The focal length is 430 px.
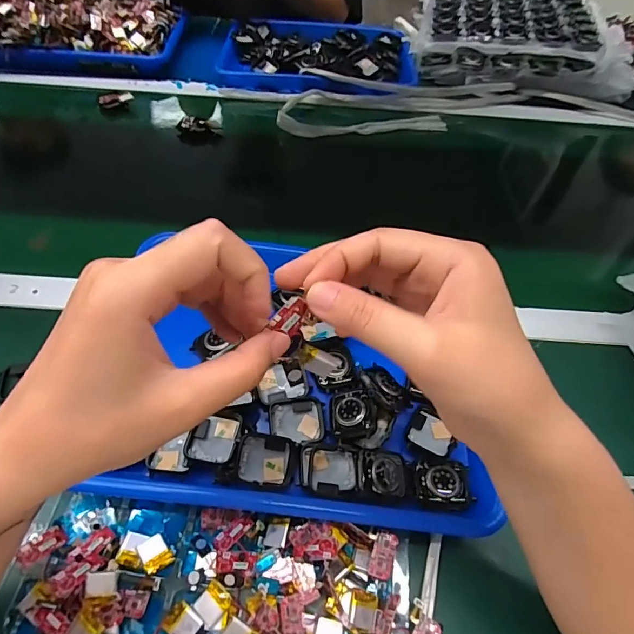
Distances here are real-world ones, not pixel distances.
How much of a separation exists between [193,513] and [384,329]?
225mm

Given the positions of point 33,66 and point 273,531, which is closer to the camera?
point 273,531

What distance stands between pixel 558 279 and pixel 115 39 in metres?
0.773

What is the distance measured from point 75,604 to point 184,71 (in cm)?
79.6

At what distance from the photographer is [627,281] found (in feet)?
1.403

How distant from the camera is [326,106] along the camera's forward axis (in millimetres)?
692

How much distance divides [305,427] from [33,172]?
58.65 inches

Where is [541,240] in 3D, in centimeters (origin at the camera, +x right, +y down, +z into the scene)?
(88.2, -29.9, 168.9)

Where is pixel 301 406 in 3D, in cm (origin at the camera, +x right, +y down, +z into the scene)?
(-1.3, 7.2, 34.6)

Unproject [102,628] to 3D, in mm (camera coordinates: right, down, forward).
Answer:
(-131, 190, 262)

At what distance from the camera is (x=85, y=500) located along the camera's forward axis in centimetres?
32.1

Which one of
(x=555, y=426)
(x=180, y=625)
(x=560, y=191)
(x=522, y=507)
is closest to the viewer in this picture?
(x=555, y=426)

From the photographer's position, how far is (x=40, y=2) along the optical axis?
2.238ft

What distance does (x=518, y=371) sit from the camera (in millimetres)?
176

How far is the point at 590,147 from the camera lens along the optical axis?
4.852 feet

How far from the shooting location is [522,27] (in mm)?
712

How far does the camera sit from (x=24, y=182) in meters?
1.381

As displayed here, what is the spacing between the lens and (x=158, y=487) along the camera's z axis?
29.6 cm

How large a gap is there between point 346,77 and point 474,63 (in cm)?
21.6

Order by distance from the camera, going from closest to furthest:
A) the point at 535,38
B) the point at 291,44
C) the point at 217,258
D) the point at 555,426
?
the point at 217,258
the point at 555,426
the point at 535,38
the point at 291,44

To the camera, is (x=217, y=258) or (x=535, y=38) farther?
(x=535, y=38)

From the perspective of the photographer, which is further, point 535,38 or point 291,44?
point 291,44

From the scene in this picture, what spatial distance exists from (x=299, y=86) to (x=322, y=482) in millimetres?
621
